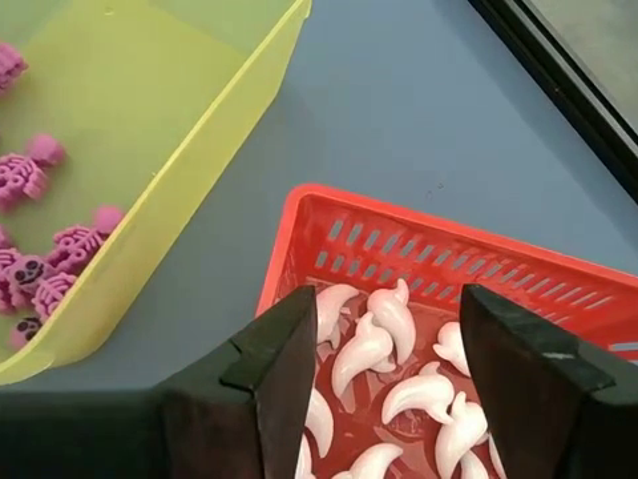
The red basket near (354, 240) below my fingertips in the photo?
no
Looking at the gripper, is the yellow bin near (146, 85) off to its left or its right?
left
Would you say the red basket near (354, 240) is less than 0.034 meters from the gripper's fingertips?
no
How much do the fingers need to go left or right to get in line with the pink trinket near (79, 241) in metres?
0.112 to the left
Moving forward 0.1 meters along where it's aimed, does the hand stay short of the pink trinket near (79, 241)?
no
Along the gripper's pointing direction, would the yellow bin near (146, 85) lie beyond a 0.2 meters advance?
no
